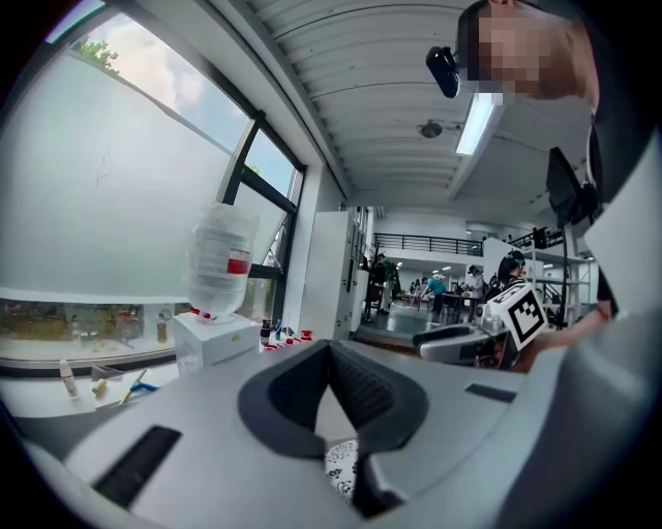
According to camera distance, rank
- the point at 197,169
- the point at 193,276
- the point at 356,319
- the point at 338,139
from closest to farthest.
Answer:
the point at 193,276 < the point at 197,169 < the point at 338,139 < the point at 356,319

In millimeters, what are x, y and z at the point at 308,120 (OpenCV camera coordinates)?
(-218, -1537, 1296)

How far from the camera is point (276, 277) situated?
173.4 centimetres

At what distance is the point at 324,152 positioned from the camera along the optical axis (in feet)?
5.861

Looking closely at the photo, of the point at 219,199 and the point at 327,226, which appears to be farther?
the point at 327,226

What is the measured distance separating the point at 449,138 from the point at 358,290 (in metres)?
2.432

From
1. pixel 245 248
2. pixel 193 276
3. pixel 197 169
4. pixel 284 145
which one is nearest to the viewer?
pixel 193 276

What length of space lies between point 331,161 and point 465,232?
731.0 cm

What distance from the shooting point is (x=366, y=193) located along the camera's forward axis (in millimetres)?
2826

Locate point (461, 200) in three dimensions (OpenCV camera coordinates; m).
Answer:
(2.347, -1.145, 2.172)

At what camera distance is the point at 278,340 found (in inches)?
58.01

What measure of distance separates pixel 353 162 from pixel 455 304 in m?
4.024

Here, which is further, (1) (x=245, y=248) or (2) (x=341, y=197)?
(2) (x=341, y=197)

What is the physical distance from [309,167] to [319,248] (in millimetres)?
1183

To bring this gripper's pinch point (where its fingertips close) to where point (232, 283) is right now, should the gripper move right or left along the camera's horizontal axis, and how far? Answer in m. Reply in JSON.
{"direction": "left", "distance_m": 0.390}

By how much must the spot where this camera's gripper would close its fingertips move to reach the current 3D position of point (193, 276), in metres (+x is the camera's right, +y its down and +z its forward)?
(-0.511, -0.012, 0.365)

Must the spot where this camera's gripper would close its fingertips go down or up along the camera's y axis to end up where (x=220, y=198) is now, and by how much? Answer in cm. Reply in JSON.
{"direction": "up", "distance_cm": 55.0}

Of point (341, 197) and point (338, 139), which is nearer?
point (338, 139)

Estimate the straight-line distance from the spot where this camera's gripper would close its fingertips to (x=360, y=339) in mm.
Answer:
2530

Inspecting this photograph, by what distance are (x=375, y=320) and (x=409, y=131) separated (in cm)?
330.4

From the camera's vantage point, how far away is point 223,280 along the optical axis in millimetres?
527

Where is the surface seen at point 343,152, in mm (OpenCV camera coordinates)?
(209, -1627, 1959)

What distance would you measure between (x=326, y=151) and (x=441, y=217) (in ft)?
22.508

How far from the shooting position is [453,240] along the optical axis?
5994mm

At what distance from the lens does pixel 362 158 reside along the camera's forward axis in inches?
79.95

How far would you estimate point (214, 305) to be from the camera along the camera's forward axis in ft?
1.691

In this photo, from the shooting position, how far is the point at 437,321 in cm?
333.6
